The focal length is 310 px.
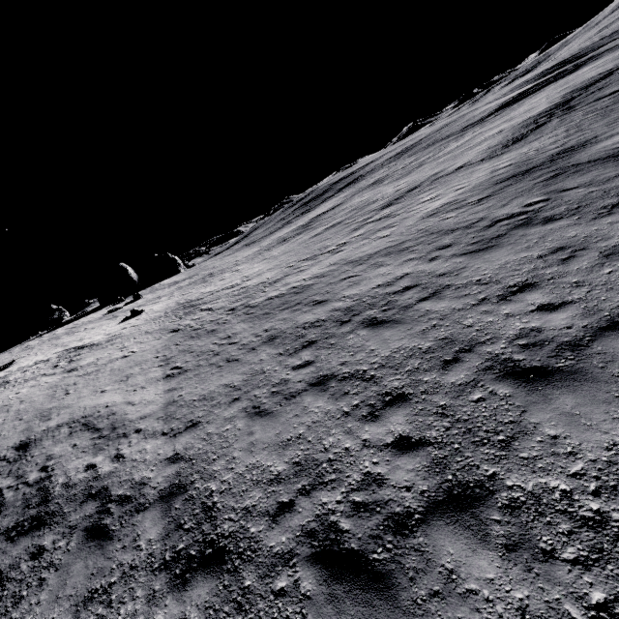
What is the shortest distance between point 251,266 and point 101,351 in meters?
15.6

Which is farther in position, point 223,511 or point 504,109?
point 504,109

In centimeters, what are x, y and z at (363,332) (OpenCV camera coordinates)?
(154, 65, 891)

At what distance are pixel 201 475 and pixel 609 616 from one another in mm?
6548

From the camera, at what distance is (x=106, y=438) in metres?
10.0

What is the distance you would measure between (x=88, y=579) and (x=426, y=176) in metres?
30.6

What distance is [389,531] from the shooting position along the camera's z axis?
4176mm

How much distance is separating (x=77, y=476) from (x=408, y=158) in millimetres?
53140

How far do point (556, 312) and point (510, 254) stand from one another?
3250 mm

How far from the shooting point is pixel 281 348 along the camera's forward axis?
10.5m

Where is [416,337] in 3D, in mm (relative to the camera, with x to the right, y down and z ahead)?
(2593, 669, 7508)

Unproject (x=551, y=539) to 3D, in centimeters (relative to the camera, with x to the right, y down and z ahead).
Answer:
(264, 250, 337)

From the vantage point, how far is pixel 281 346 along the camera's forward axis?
10.6 meters

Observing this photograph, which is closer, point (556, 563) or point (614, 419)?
point (556, 563)

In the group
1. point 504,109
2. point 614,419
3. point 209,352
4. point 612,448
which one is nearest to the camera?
point 612,448

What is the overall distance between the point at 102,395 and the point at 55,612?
928 cm

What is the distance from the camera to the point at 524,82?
2445 inches

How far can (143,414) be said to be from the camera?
34.7ft

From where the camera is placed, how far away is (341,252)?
18219 millimetres

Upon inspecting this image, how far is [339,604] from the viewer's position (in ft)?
12.3

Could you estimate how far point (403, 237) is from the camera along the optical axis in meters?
14.9

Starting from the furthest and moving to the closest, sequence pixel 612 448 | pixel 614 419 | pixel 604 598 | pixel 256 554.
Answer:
pixel 256 554 → pixel 614 419 → pixel 612 448 → pixel 604 598

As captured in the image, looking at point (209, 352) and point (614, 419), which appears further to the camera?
point (209, 352)
